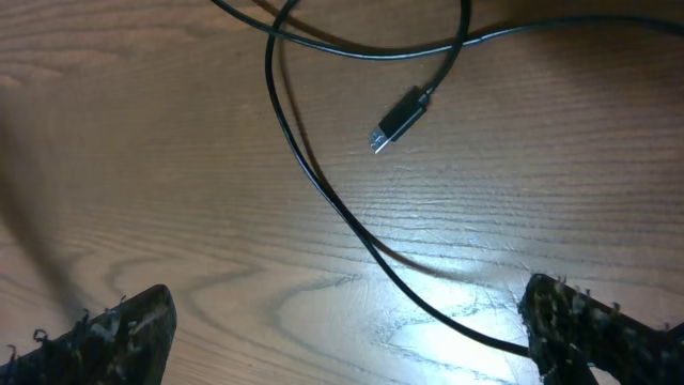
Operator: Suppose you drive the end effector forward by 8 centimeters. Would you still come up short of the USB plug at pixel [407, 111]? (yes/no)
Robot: Yes.
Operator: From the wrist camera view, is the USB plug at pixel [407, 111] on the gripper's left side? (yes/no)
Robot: No.
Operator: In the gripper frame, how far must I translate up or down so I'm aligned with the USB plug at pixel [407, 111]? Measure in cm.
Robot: 2.9 centimeters up in the wrist view.
